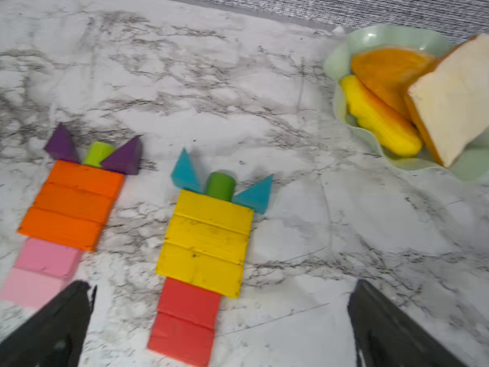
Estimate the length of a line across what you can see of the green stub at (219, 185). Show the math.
True size ~ 3.6 cm
Edge pixels: (206, 182), (234, 189)
Size in the image = sqrt((234 - 206)**2 + (189 - 182)**2) = 29 px
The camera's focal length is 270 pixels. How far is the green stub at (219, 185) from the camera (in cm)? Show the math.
Depth = focal length * true size / size in the image = 270 * 3.6 / 29 = 33.5 cm
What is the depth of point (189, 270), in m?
0.28
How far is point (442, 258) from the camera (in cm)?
30.6
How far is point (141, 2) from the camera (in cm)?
53.9
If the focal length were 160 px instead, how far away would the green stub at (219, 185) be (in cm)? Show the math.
Depth = focal length * true size / size in the image = 160 * 3.6 / 29 = 19.9 cm
